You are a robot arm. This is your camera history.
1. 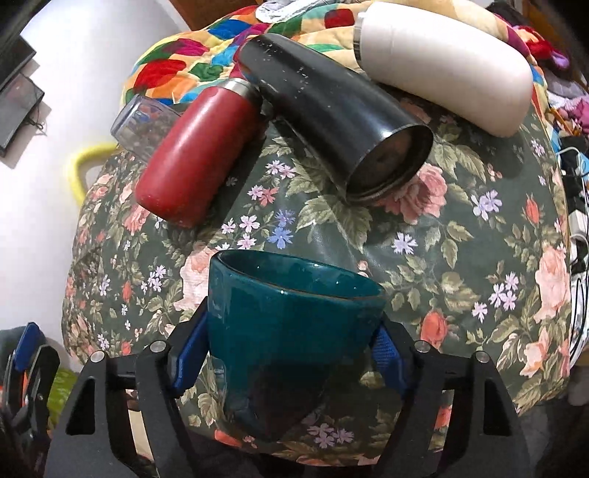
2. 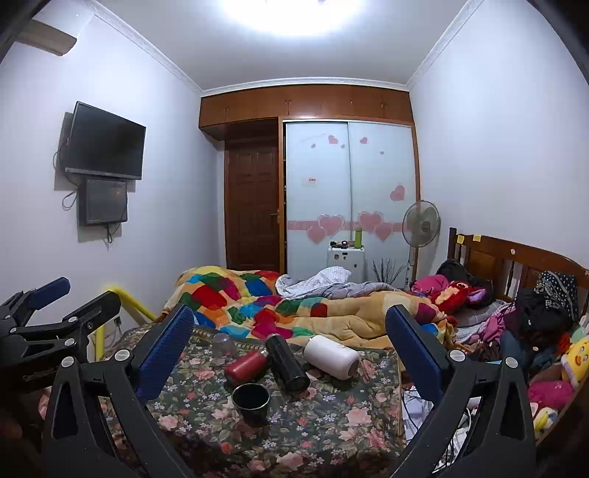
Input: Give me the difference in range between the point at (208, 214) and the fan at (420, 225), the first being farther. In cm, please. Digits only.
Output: 111.3
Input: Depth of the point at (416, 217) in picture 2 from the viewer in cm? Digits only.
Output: 172.5
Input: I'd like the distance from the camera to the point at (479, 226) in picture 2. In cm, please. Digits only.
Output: 111.8
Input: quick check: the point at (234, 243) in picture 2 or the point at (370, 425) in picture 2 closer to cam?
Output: point at (370, 425) in picture 2
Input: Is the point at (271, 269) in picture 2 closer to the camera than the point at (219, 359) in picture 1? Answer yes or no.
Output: No.
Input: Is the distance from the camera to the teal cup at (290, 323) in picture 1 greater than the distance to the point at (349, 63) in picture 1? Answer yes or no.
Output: No.
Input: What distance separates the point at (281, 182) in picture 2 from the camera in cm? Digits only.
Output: 234.5
